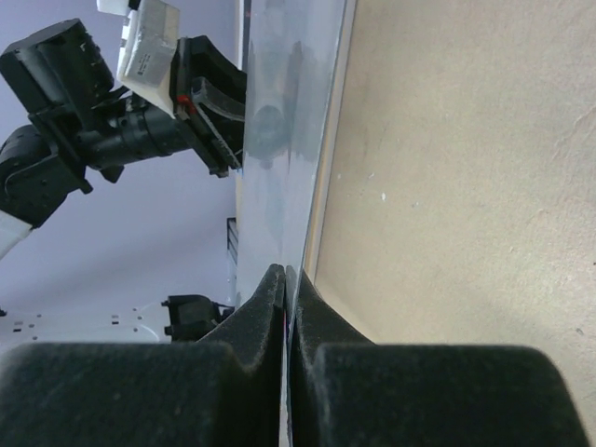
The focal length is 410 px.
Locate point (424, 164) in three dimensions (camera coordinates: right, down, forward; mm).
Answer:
(77, -36, 248)

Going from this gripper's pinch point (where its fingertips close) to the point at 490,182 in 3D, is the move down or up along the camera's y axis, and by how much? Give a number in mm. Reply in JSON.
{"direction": "up", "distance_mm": 38}

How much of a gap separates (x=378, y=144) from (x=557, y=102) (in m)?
0.135

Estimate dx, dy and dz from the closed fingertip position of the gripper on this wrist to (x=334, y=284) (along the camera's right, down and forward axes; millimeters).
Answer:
(39, 40, 235)

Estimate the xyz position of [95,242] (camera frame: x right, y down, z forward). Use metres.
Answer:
(-0.384, 0.036, 0.755)

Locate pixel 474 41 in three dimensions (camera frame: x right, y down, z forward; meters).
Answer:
(0.088, -0.091, 0.204)

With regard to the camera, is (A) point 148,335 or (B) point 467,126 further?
(A) point 148,335

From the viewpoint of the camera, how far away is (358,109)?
31.3cm

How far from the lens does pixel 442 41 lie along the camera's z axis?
22.5cm

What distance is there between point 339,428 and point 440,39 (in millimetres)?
241

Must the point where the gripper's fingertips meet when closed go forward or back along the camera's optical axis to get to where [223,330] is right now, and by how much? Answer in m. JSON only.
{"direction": "back", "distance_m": 0.064}

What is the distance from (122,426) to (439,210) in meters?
0.233

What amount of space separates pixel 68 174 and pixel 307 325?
32.2 cm

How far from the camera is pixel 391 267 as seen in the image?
0.960 ft

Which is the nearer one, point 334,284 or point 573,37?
point 573,37

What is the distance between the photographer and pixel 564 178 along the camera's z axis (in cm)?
16.7

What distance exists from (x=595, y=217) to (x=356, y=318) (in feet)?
0.721

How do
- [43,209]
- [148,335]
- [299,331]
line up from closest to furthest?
[299,331] < [43,209] < [148,335]

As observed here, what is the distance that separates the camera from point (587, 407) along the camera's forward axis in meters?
0.166

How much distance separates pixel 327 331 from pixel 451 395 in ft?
0.175

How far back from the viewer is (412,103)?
0.255 metres

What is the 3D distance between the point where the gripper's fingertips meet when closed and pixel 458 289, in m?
0.127

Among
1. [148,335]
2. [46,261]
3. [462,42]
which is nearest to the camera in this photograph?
[462,42]

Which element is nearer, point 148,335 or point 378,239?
point 378,239

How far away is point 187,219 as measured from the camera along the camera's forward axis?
0.805 m

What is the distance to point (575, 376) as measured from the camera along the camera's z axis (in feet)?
0.558

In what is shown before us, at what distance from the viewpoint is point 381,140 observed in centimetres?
28.9
